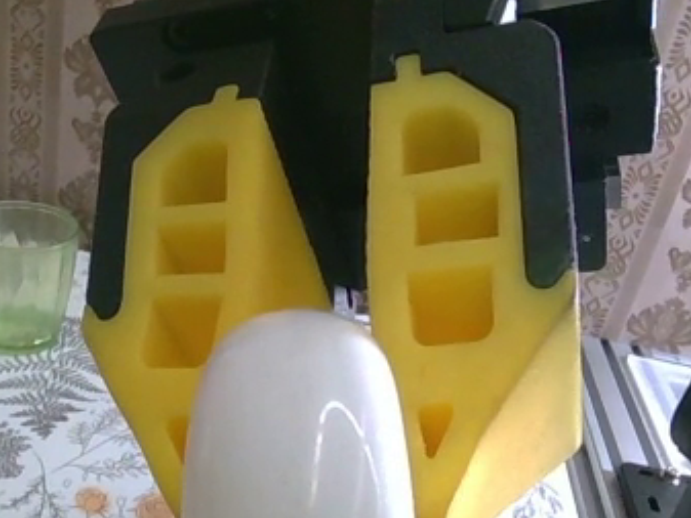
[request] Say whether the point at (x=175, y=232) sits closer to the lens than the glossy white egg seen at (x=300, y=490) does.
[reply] nope
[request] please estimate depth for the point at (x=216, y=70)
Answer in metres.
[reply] 0.128 metres
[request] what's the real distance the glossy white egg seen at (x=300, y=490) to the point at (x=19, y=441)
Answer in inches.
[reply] 18.6 inches
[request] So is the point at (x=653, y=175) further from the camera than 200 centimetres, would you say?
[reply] nope
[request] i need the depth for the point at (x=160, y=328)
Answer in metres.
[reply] 0.110 metres
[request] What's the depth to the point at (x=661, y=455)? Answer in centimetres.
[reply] 61.5 centimetres
